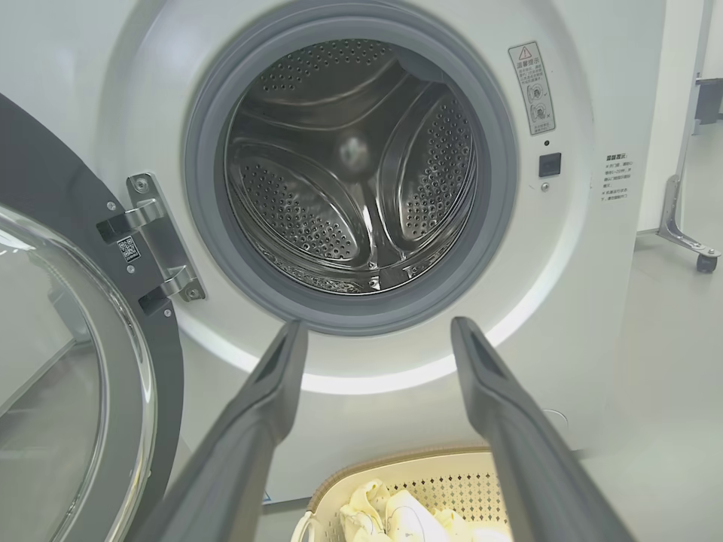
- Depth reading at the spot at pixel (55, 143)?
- 28 centimeters
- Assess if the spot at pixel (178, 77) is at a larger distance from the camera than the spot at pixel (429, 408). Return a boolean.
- false
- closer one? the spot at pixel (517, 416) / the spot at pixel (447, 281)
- the spot at pixel (517, 416)
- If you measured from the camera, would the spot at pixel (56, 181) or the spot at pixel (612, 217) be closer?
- the spot at pixel (56, 181)
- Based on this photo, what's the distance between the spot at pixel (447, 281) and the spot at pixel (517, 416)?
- 37 centimeters
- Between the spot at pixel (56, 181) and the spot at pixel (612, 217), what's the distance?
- 50 centimeters
